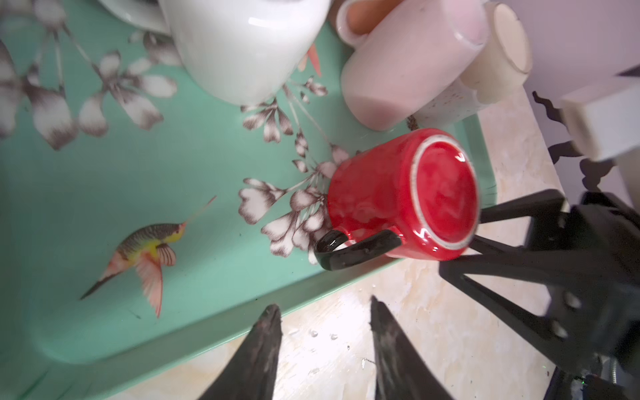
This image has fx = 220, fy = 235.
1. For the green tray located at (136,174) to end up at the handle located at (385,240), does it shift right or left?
right
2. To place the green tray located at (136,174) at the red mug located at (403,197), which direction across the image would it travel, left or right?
right
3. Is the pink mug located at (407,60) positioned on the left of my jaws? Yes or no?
no
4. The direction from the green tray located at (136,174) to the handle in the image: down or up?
down
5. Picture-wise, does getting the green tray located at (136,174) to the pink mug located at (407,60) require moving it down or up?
up
